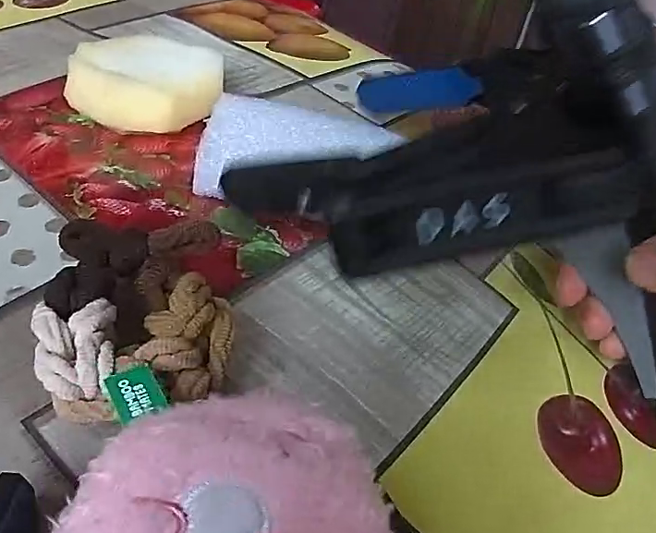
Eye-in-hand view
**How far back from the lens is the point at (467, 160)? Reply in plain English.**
The estimated depth of the point at (467, 160) from the camera is 13.2 centimetres.

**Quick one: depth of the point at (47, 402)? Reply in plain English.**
In camera coordinates, the point at (47, 402) has a depth of 12.4 centimetres.

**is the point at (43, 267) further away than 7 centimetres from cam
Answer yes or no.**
Yes

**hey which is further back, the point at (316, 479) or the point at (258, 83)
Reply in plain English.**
Of the pair the point at (316, 479) and the point at (258, 83), the one farther out is the point at (258, 83).

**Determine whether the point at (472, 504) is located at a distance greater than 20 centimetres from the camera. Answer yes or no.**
No

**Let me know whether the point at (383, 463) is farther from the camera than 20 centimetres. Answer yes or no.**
No

